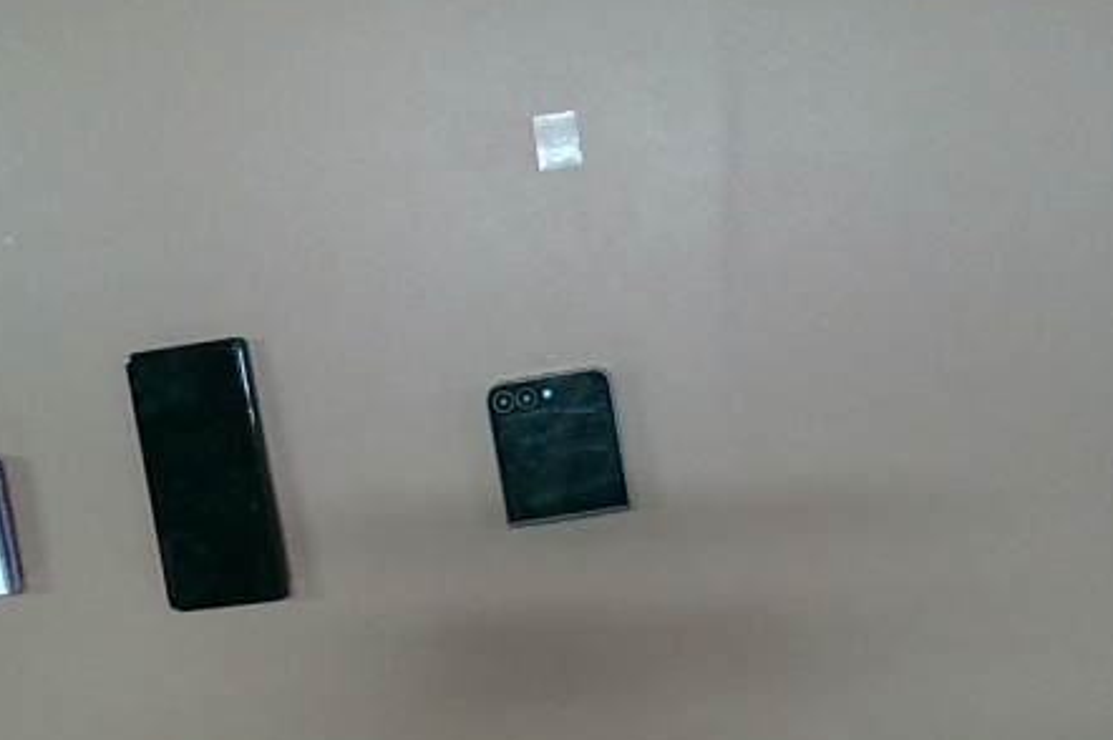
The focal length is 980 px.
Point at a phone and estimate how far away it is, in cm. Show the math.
Pixel: (220, 532)
Edges: (185, 346), (231, 604)
Apparent size = sqrt((231 - 185)^2 + (604 - 346)^2) = 262 px
True size ≈ 15.5 cm
Depth = focal length * true size / apparent size = 980 * 15.5 / 262 = 58.0 cm
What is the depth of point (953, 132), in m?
0.532
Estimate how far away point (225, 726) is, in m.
0.601
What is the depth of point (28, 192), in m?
0.567
